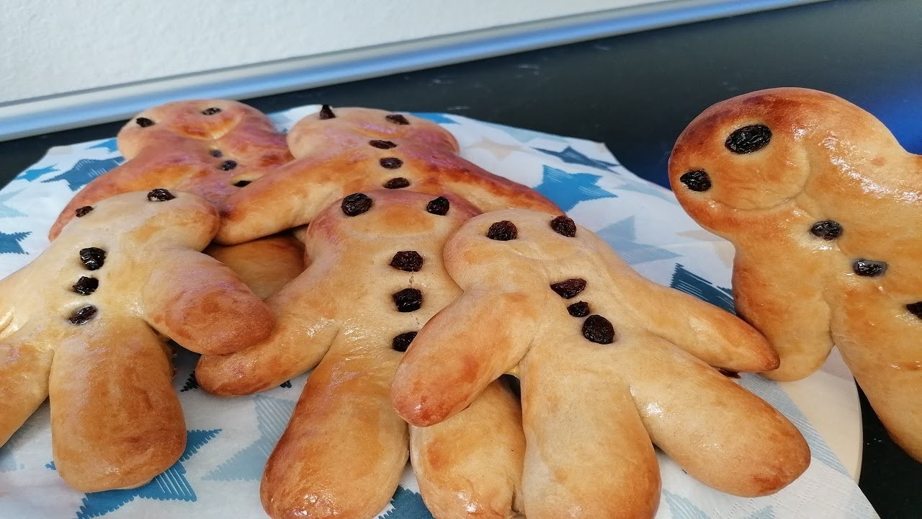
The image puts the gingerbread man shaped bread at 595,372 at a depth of 33.7 centimetres.
